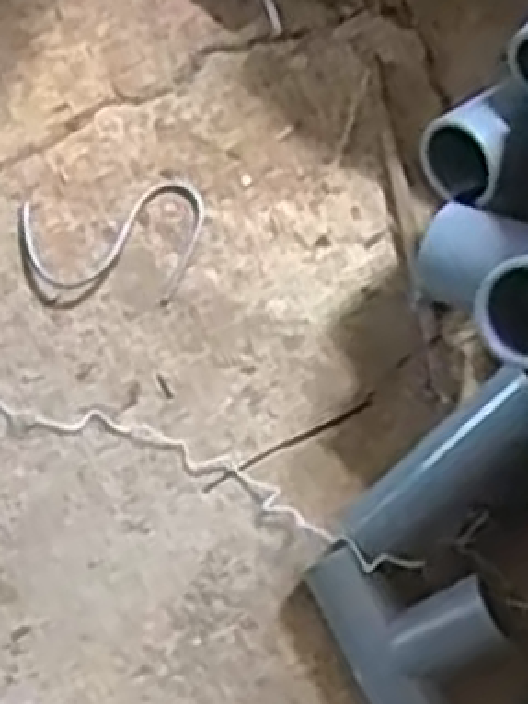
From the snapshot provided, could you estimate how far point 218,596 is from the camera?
1.538 feet

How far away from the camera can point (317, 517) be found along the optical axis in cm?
47.5

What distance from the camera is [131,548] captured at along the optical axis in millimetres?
471

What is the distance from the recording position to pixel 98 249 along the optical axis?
0.496m

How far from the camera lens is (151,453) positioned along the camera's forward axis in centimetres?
48.0

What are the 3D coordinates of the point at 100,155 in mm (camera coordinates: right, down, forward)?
(-66, -79, 508)

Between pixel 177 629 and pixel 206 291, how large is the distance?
131 mm

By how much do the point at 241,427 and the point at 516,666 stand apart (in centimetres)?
13.3

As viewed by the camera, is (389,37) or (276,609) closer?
(276,609)

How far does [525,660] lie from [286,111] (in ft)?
0.761

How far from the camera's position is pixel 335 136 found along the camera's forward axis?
0.511 meters

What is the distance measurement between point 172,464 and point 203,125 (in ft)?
0.453

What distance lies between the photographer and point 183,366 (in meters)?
0.488

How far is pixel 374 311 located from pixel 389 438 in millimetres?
51

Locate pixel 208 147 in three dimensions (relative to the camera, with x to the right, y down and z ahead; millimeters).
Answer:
(-22, -82, 509)

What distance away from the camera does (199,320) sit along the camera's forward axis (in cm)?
49.3

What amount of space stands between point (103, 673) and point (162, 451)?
0.086 meters

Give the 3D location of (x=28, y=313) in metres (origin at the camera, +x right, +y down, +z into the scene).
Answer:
(-0.092, -0.015, 0.490)

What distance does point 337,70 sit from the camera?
0.520 meters
